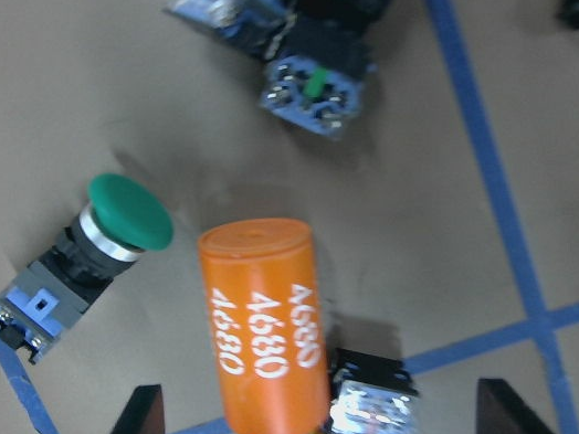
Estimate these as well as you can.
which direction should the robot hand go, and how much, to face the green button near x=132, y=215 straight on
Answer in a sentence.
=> In its own frame, the gripper should go toward the green button near x=132, y=215 by 6.7 centimetres left and 5.1 centimetres up.
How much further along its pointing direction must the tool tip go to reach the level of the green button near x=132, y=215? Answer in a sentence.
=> Projected onto the approach axis, the distance from the fingertips to the green button near x=132, y=215 comes to 3.9 centimetres.
